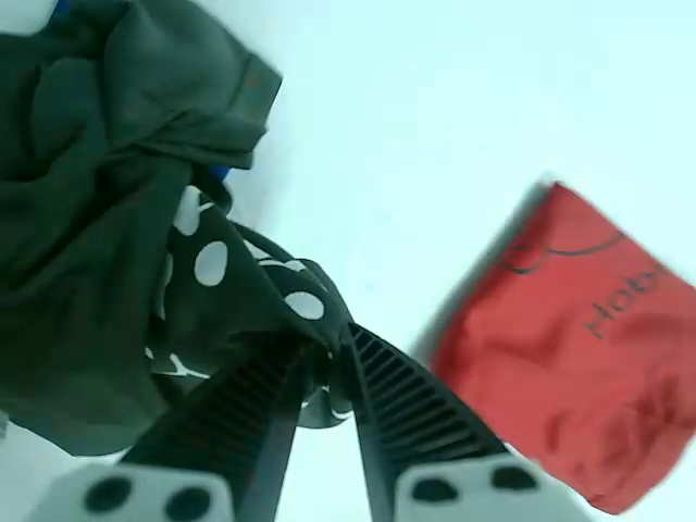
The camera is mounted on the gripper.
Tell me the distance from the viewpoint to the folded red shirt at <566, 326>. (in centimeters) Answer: Estimated at 28.2 cm.
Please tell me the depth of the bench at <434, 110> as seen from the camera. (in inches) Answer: It's about 10.7 in away.
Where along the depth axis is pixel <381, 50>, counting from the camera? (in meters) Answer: I'd say 0.264 m.
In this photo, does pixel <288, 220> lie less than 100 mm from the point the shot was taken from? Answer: No.
